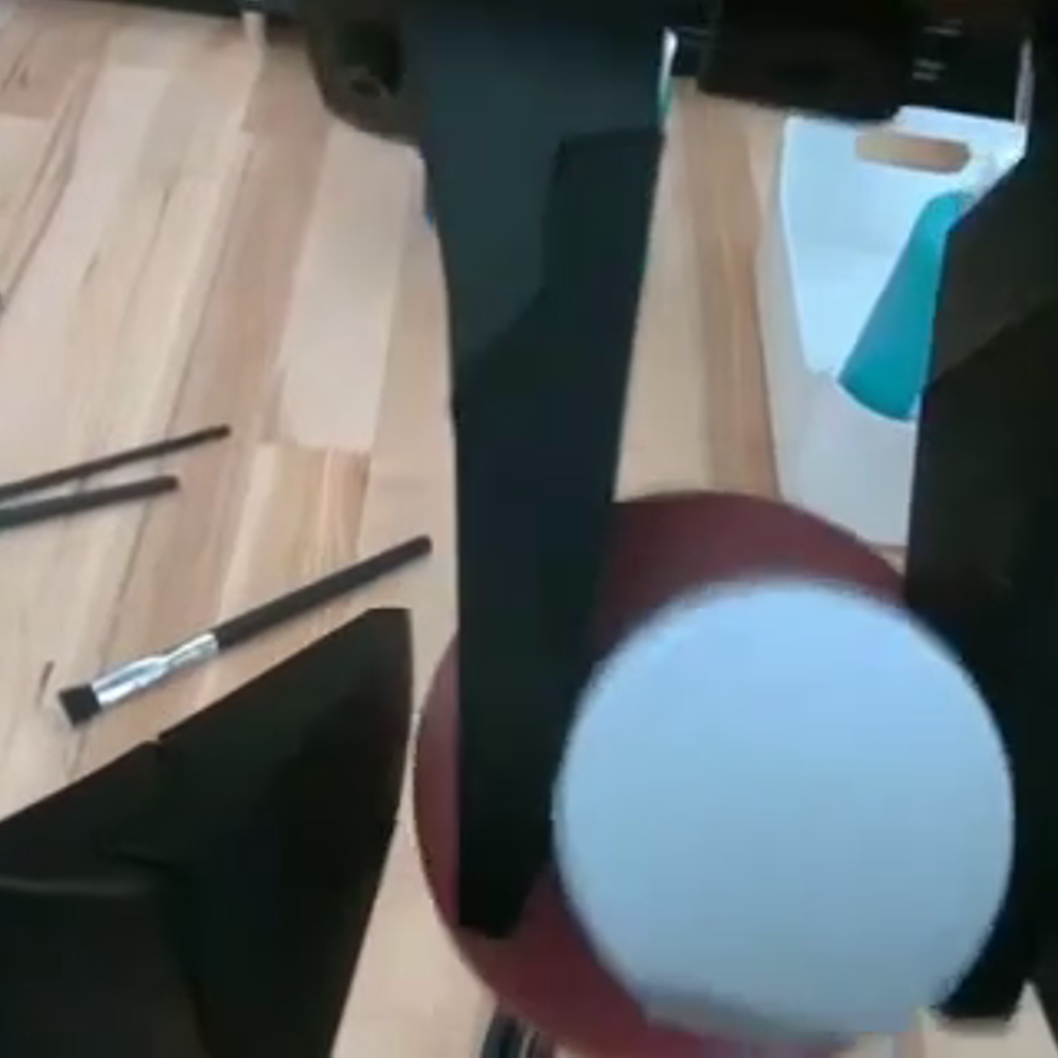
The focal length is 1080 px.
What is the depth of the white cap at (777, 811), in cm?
6.4
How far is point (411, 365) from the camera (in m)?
0.456
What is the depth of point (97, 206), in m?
0.484
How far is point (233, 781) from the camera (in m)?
0.067
